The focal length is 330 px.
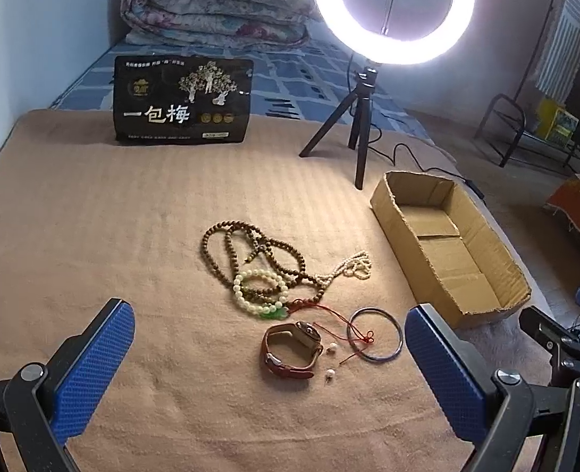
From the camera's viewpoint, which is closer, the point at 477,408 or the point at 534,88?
the point at 477,408

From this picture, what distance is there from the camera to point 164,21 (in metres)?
0.896

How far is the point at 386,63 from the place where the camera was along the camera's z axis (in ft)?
1.484

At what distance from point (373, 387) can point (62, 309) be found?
334 millimetres

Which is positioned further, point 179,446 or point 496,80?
point 496,80

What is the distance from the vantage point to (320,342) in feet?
1.051

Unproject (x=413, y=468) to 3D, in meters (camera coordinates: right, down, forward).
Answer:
(0.127, 0.233, 0.249)

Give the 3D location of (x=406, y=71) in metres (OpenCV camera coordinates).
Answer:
(0.733, -0.982, 1.729)

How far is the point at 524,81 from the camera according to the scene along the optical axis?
141.5 cm

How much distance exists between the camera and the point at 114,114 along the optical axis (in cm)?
44.4

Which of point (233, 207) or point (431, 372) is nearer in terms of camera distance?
point (431, 372)

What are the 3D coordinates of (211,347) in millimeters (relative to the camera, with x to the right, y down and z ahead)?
(-75, 111, 303)

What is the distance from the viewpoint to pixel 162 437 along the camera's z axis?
0.757 ft

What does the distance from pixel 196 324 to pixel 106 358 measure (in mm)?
240

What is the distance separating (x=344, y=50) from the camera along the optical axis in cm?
139.2

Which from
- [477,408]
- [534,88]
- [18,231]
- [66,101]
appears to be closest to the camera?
[477,408]

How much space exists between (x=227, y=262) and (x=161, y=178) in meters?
0.180

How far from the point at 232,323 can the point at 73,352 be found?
261 millimetres

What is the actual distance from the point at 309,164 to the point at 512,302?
412 mm

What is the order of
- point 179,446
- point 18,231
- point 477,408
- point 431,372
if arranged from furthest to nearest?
point 18,231 → point 179,446 → point 431,372 → point 477,408

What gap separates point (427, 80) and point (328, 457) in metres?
2.105

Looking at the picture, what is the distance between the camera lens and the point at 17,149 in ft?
1.353

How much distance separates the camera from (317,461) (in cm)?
24.6
